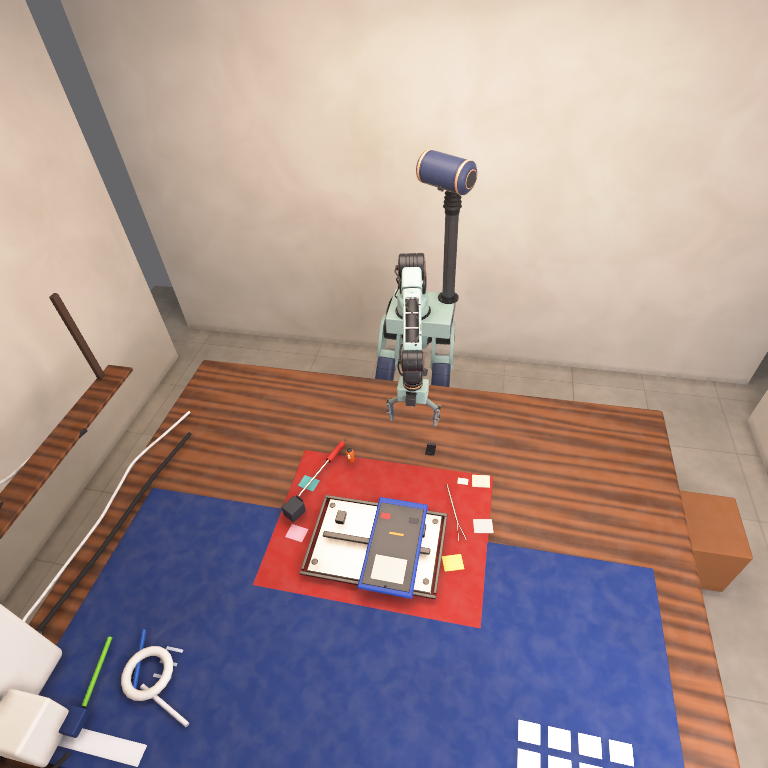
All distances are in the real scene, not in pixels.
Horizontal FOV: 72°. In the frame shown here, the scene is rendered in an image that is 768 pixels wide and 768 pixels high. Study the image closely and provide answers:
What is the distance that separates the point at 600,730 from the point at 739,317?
7.707 ft

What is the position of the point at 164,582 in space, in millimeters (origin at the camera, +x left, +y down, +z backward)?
(663, 599, -1595)

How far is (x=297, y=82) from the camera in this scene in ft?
7.936

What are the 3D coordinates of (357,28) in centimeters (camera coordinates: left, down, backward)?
(11.1, -149.4, -222.0)

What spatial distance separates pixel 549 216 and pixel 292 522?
192.1 centimetres

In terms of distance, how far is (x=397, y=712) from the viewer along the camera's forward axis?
132.2cm

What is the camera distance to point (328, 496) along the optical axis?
176.3cm

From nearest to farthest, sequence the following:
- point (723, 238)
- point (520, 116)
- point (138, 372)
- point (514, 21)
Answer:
point (514, 21) → point (520, 116) → point (723, 238) → point (138, 372)

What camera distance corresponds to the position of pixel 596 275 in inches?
109.67

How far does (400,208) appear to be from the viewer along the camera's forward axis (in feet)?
9.016

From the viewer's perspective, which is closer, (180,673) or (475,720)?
(475,720)

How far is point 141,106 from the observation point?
265.0 centimetres

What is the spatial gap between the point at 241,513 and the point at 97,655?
1.767ft

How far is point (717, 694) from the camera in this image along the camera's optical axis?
1323 mm

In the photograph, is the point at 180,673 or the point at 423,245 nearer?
the point at 180,673

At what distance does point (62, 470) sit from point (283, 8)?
2354mm

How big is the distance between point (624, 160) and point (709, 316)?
1.024 m

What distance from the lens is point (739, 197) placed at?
2375mm

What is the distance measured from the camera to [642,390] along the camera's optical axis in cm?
307.9

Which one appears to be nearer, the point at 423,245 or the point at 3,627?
the point at 3,627

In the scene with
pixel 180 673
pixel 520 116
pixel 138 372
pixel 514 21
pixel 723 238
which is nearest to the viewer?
pixel 180 673

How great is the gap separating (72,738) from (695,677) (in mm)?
1578

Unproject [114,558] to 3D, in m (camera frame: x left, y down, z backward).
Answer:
(0.846, 0.548, -1.659)
